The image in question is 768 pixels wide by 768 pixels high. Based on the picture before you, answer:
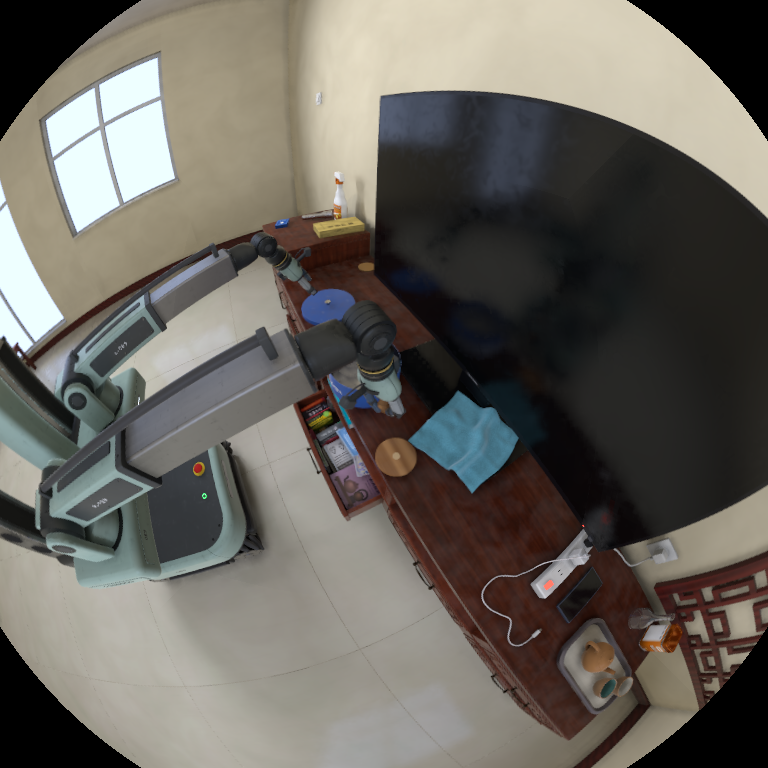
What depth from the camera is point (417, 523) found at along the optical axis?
0.556 m

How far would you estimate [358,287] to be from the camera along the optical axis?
41.94 inches

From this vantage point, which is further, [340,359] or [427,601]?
[427,601]

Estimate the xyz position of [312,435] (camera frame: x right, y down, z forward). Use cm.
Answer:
(-24.5, 17.6, 90.5)

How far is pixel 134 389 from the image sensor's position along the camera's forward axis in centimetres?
55.2

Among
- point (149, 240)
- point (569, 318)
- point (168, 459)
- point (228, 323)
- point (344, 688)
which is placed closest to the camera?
point (168, 459)

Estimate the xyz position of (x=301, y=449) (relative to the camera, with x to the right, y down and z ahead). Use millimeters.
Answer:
(-337, 268, 1064)

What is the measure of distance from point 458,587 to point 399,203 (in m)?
0.964

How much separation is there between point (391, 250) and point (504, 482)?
744 mm

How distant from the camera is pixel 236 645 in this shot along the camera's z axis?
21.88 inches

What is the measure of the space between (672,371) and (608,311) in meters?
0.133

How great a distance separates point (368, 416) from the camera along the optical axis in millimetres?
716

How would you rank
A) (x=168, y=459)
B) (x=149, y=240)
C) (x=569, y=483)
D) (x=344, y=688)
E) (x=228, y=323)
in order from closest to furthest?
1. (x=168, y=459)
2. (x=569, y=483)
3. (x=344, y=688)
4. (x=228, y=323)
5. (x=149, y=240)

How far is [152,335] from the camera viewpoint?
48.9 cm

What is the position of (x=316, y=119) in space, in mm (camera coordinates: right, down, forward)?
(-430, -1684, 1124)

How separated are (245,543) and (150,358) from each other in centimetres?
139.9

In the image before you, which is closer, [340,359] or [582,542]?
[340,359]

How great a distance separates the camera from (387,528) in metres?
0.895

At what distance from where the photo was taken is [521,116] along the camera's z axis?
9.59 inches

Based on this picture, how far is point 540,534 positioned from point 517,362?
43.1 centimetres

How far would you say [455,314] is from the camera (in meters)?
0.648

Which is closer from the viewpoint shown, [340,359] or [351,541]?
[340,359]

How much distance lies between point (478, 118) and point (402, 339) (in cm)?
68.3
